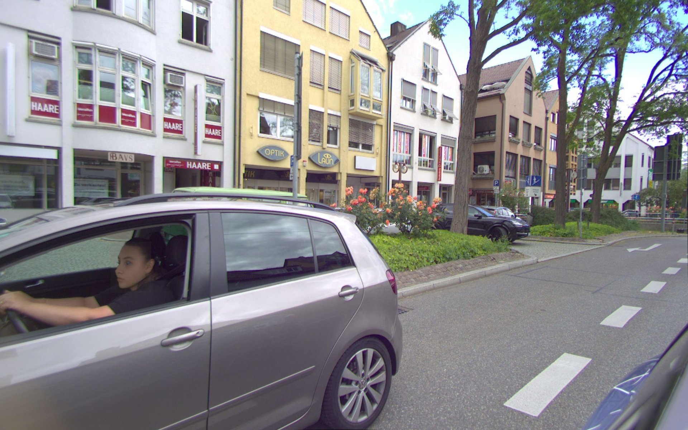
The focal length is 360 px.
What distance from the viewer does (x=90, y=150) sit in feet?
47.2

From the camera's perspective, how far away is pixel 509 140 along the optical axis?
32920 millimetres

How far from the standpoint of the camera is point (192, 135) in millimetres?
16503

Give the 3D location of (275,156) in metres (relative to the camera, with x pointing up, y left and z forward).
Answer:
(2.86, 3.45, 19.25)

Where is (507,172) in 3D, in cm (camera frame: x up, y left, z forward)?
(349, -1569, 3317)

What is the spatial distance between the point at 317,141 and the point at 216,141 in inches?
249

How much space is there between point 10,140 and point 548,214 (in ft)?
92.6

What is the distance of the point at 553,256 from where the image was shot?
11.1 m

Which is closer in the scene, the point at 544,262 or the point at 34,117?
the point at 544,262

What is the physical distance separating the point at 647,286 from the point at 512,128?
30.2m

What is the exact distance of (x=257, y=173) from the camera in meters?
21.4

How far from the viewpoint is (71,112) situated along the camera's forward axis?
13.4 m

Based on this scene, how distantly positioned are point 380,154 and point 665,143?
1914cm

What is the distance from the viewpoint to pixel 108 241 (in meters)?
1.66

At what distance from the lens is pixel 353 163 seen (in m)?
23.4

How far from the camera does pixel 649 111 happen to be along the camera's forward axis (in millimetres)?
18197

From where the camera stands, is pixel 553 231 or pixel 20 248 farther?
pixel 553 231

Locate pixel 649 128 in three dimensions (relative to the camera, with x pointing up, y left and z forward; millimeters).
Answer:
(5458, -21284, 24390)

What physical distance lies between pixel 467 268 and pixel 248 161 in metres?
13.4

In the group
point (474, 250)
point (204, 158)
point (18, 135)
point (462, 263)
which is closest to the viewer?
point (462, 263)

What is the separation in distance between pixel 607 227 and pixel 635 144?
150 ft

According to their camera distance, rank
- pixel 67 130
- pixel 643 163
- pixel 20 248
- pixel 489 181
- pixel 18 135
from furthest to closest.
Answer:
pixel 643 163 > pixel 489 181 > pixel 67 130 > pixel 18 135 > pixel 20 248

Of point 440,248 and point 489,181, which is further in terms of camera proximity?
point 489,181
